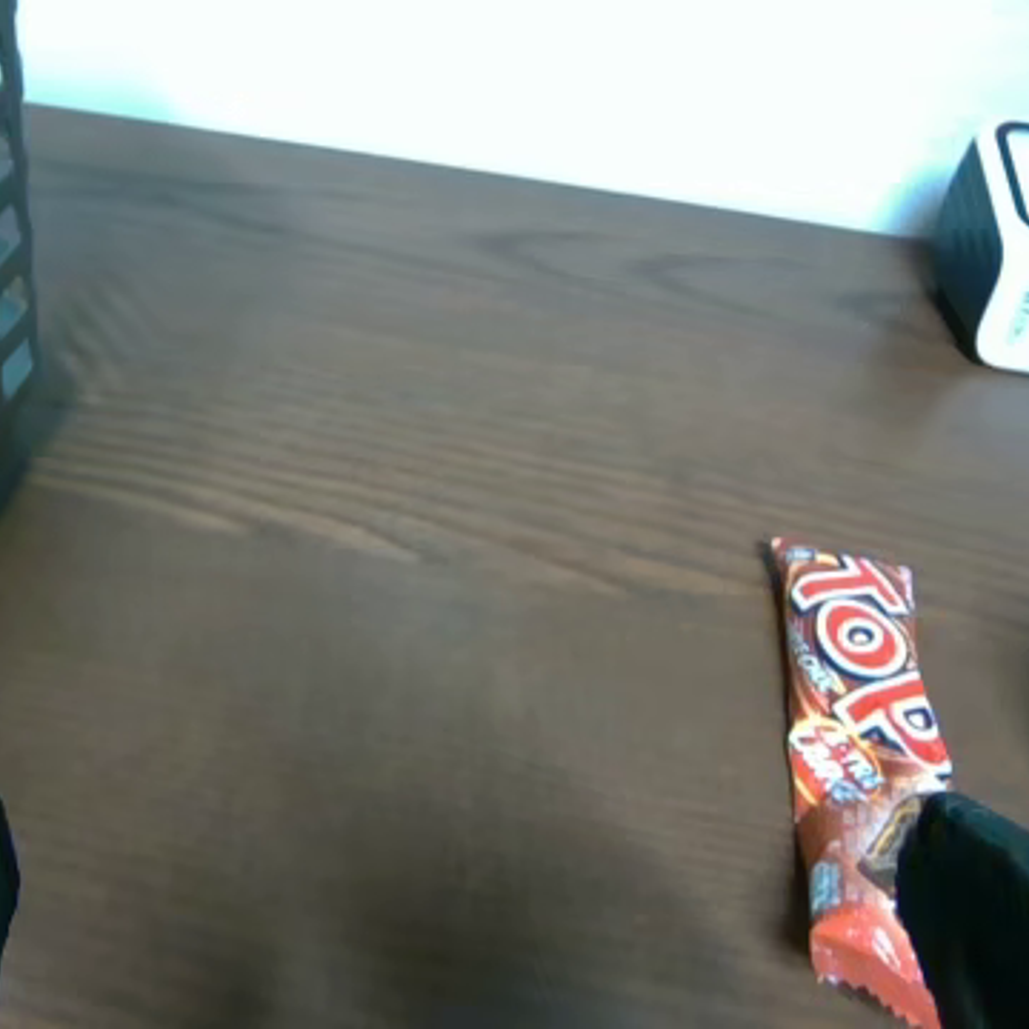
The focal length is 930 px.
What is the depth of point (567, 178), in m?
0.578
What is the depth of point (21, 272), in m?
0.284
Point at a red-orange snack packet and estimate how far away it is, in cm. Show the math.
Pixel: (864, 747)
Opposite edges: (796, 788), (947, 775)
Size in pixels = √((947 - 796)² + (788 - 775)²) = 152 px
Real size ≈ 4.2 cm
Distance = focal length · real size / size in pixels = 930 · 4.2 / 152 = 25.7 cm
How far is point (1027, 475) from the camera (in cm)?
39.9
